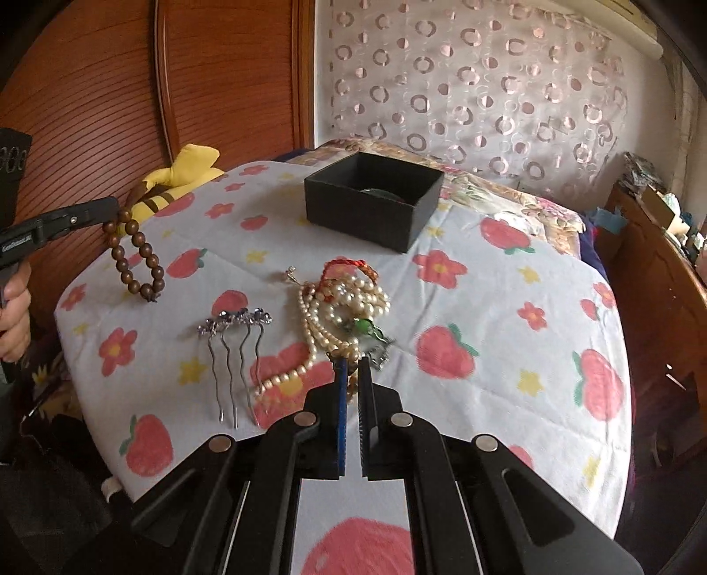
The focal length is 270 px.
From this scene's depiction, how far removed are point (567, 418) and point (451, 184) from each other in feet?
3.752

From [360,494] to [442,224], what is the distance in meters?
0.307

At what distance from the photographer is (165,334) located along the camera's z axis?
7.87 inches

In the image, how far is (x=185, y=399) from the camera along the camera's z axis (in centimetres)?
16.3

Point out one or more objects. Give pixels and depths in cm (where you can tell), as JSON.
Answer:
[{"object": "green pendant", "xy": [365, 330], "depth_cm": 19.9}, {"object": "flowered white blanket", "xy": [486, 319], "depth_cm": 22.2}, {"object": "red cord", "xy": [349, 266]}, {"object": "pearl necklace", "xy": [345, 302]}, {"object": "silver hair comb", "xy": [231, 318], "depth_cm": 21.6}, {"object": "open black box", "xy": [374, 204], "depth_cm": 25.4}]

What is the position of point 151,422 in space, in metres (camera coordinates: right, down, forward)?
(-0.149, 0.092, 0.145)

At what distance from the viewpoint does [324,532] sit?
112mm

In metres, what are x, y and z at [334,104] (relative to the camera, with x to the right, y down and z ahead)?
(-0.151, -1.614, 1.855)

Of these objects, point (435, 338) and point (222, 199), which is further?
point (222, 199)

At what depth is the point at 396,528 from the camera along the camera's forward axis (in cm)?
11.4

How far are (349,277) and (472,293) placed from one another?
0.119 meters

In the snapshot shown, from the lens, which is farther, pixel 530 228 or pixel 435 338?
pixel 530 228

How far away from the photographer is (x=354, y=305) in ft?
0.698

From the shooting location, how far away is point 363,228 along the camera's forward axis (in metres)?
0.282

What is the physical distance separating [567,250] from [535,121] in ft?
3.993

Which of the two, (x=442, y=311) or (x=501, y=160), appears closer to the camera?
(x=442, y=311)

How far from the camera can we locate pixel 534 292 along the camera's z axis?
0.247 metres

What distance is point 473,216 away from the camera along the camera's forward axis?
34.5cm
